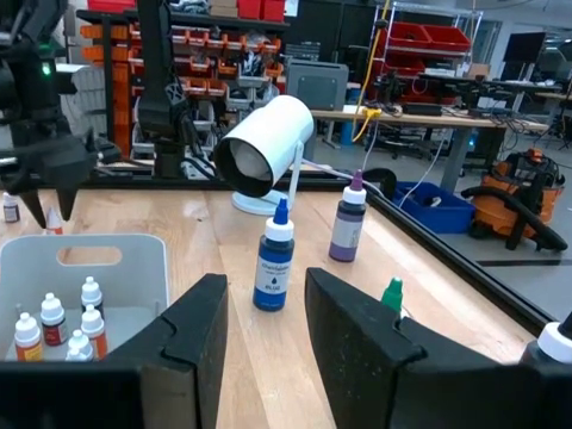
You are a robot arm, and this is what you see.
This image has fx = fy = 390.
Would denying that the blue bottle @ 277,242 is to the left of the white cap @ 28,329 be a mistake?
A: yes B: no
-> B
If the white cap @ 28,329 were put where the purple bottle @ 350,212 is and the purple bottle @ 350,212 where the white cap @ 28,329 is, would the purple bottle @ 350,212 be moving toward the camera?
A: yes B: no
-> A
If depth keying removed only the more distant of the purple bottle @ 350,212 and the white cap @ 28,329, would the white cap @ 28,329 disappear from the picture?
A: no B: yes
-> A
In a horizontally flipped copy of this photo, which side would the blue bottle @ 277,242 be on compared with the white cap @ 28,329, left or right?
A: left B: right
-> A
